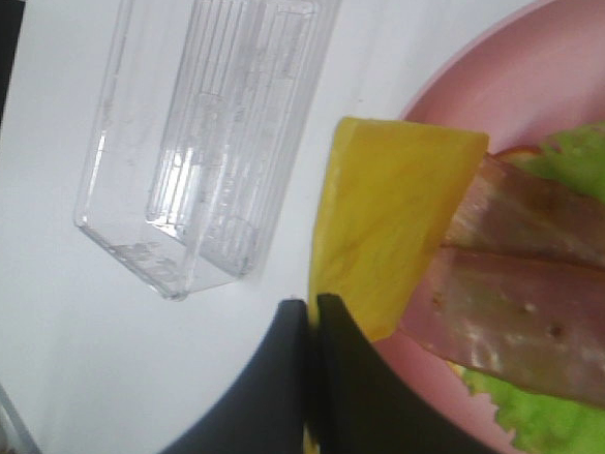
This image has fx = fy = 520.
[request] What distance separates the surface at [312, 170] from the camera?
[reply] 28.6 cm
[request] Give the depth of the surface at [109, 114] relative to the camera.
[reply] 34.5 cm
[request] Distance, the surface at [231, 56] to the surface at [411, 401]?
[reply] 29.5 cm
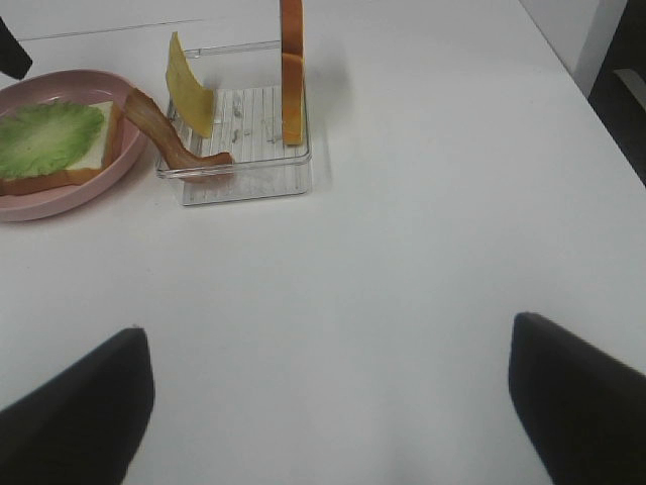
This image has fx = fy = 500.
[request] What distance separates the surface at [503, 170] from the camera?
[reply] 46.3 cm
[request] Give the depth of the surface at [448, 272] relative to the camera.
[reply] 39.8 cm
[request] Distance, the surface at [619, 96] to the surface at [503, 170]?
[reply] 152.2 cm
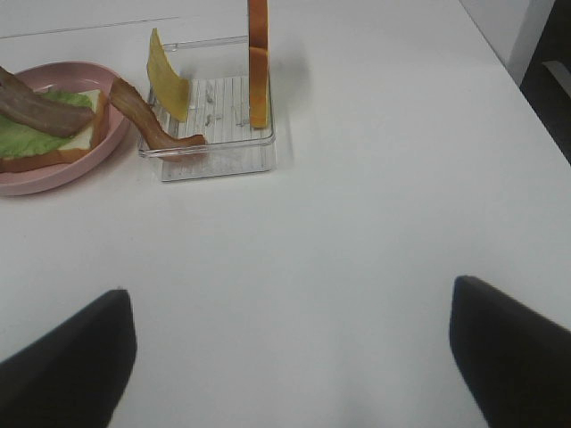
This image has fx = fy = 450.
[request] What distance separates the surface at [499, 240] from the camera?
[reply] 39.0 cm
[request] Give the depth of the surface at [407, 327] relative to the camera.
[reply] 34.6 cm
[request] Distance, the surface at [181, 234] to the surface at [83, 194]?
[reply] 12.4 cm
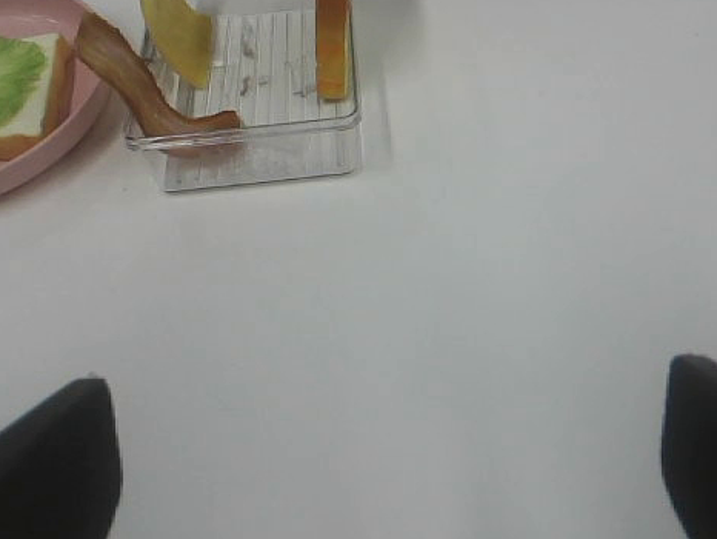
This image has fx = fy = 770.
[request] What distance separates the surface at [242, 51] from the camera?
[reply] 54.0 cm
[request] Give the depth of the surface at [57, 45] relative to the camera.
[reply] 52.9 cm
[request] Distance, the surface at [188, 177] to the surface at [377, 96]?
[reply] 13.4 cm
